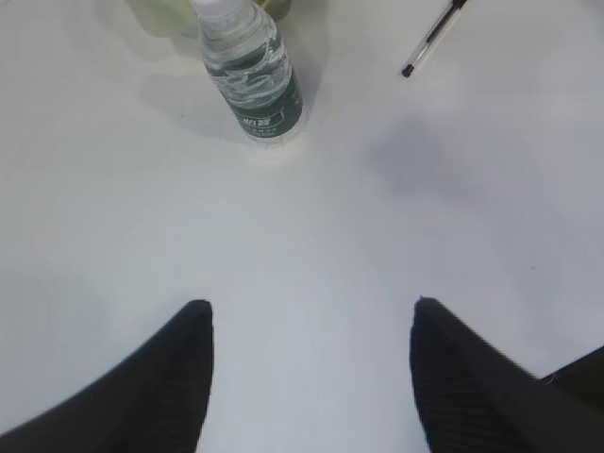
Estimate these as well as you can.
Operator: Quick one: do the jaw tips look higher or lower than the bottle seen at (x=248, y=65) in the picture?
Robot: lower
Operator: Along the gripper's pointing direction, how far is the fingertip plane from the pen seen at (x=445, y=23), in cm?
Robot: 36.5 centimetres
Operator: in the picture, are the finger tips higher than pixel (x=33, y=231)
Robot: no
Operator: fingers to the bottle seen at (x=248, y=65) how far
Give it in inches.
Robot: 9.0 inches
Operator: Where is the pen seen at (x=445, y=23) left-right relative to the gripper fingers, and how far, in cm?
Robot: right 12.7 centimetres
